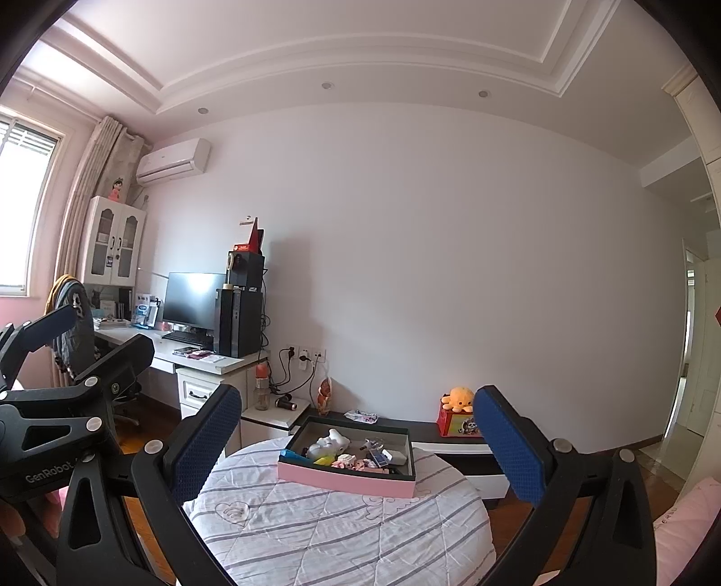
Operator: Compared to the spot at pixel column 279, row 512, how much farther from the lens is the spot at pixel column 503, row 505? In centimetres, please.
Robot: The spot at pixel column 503, row 505 sits 76 cm further back.
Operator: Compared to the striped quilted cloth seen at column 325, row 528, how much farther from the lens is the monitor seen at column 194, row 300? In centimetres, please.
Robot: The monitor seen at column 194, row 300 sits 126 cm further back.
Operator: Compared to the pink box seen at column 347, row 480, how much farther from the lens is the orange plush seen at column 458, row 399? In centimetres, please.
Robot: The orange plush seen at column 458, row 399 sits 89 cm further back.
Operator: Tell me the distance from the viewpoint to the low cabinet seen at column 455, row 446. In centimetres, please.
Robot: Roughly 124 cm.
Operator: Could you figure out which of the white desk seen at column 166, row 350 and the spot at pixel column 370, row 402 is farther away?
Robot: The spot at pixel column 370, row 402 is deeper.
